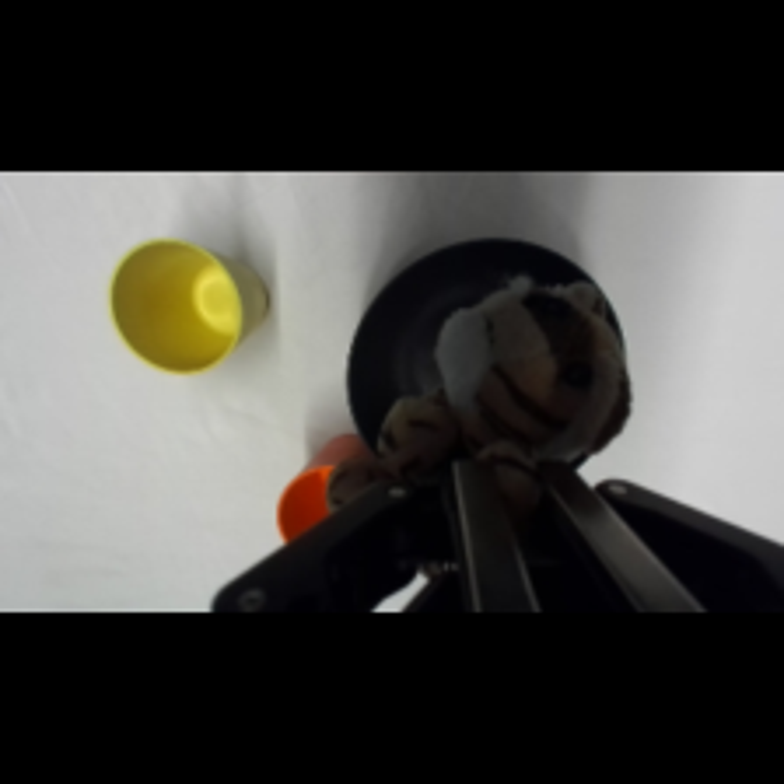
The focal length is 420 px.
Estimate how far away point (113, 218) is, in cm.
31.0
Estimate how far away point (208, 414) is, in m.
0.348
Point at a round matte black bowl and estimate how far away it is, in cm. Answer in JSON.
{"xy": [393, 351], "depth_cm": 31.5}
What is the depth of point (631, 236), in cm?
30.0
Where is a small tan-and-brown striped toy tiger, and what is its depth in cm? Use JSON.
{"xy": [530, 372], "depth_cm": 11.8}
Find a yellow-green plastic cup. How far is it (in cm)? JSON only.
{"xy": [176, 306], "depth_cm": 30.4}
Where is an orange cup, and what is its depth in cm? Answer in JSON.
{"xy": [302, 505], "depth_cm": 30.9}
